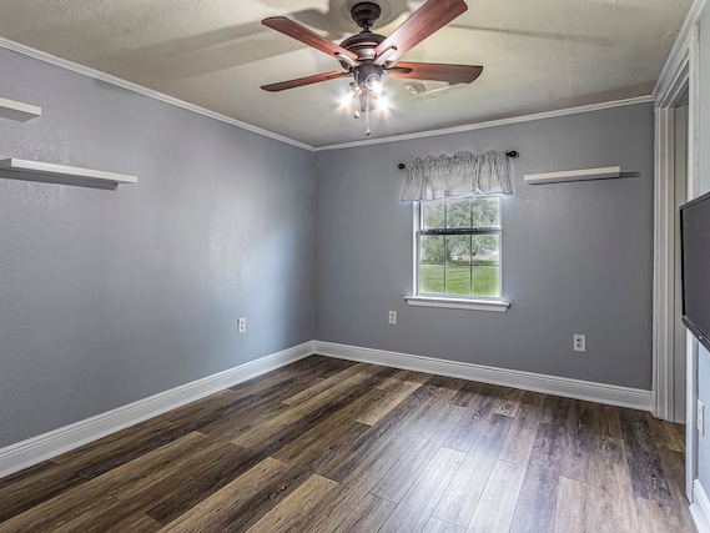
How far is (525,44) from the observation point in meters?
2.17

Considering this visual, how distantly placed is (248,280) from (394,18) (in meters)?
2.52

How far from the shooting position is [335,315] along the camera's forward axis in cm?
439

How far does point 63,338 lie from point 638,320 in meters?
3.94

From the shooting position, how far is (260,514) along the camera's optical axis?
6.05 feet

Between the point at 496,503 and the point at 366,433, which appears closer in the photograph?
the point at 496,503

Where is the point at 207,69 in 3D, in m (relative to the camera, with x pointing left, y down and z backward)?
(0.92, -1.23, -2.50)

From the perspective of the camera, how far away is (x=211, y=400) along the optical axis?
10.5ft

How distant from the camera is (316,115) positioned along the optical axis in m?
3.34

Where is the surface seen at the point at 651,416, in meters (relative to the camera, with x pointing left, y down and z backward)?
(-2.12, 1.07, -2.82)

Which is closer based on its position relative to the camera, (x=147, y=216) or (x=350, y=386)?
(x=147, y=216)

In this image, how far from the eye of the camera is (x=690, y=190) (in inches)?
77.1

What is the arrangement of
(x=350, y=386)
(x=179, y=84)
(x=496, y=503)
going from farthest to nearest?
(x=350, y=386) → (x=179, y=84) → (x=496, y=503)

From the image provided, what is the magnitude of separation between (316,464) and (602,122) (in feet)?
10.5

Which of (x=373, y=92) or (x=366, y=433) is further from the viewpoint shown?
(x=366, y=433)

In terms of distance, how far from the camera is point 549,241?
10.8 feet

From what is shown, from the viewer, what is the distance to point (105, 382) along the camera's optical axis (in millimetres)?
2634

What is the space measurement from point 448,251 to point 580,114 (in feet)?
5.07

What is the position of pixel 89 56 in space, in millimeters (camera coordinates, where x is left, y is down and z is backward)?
(1552, -1225, -2339)

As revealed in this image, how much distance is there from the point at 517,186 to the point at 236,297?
265 centimetres

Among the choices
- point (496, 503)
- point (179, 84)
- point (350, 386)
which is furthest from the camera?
point (350, 386)

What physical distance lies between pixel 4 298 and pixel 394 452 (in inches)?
93.1

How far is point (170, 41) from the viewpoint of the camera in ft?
7.14
